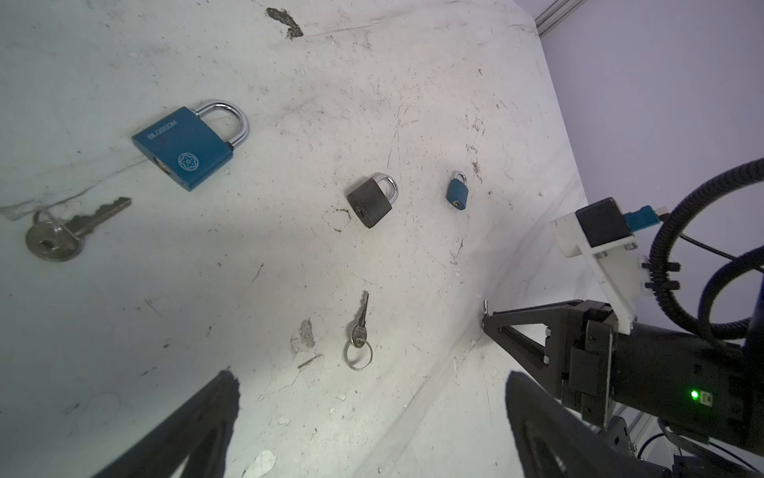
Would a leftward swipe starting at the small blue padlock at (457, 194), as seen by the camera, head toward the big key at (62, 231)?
yes
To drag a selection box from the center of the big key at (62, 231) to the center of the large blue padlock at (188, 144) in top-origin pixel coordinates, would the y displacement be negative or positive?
negative
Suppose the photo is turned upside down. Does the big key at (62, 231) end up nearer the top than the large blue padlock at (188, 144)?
yes
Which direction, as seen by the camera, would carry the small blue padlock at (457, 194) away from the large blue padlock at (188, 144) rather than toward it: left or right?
right
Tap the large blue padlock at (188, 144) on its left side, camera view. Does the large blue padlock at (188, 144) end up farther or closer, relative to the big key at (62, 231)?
farther
